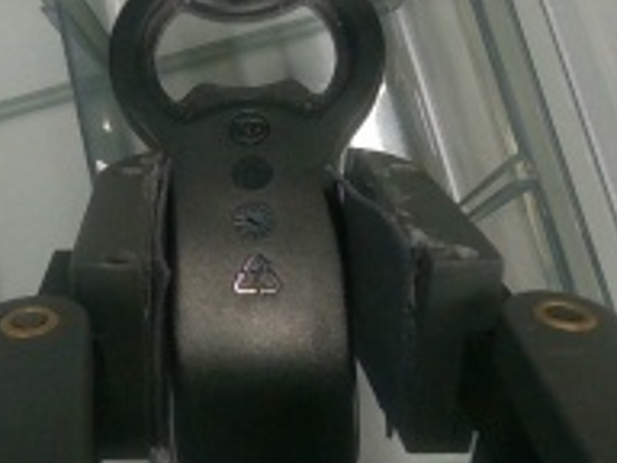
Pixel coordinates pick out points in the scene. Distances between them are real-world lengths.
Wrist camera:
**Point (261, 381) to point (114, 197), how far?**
approximately 3.0 cm

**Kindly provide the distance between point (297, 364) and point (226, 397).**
approximately 1.0 cm

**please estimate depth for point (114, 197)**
approximately 8.7 cm

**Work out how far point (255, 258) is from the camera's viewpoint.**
approximately 9.2 cm

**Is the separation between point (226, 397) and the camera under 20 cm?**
yes

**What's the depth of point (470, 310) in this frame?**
approximately 7.8 cm

